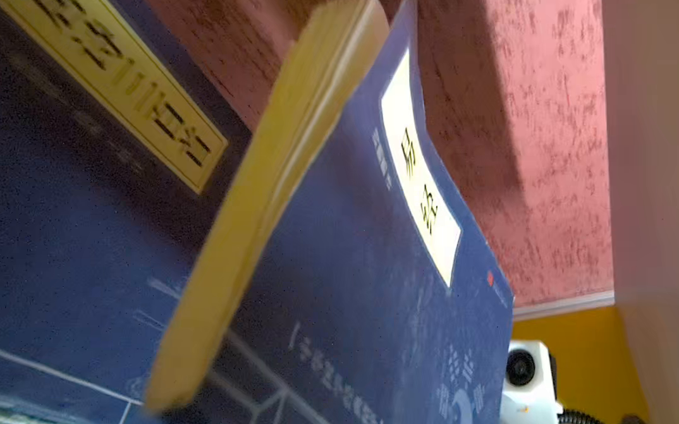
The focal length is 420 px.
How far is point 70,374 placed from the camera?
163 mm

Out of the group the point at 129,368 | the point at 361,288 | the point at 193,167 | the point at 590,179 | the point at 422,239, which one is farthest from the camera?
the point at 590,179

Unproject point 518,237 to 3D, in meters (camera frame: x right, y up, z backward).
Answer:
(0.279, -0.037, -0.621)

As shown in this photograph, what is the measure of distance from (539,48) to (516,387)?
28.0 cm

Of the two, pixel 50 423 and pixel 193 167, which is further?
pixel 193 167

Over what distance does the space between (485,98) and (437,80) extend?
5.5cm

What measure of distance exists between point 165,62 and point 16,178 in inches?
2.71

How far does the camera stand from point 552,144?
1.504 feet

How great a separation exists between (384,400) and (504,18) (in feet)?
1.10

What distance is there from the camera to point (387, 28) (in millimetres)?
116

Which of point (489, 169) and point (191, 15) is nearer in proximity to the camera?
point (191, 15)

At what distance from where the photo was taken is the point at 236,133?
0.23 m

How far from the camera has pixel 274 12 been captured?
0.38m

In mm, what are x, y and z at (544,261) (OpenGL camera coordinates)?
(351, -79, -677)

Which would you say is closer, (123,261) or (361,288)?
(361,288)

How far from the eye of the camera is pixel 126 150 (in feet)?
0.60

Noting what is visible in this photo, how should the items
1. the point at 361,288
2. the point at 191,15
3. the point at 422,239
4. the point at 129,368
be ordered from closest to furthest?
the point at 361,288 < the point at 422,239 < the point at 129,368 < the point at 191,15

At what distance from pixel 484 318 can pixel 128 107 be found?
172 mm

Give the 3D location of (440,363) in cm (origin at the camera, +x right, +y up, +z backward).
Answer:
(3.8, -5.3, -15.7)

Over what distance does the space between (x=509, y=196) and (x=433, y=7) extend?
28.5 centimetres

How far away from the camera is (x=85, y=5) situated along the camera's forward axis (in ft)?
0.56

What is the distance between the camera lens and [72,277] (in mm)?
166

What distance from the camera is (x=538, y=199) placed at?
543mm
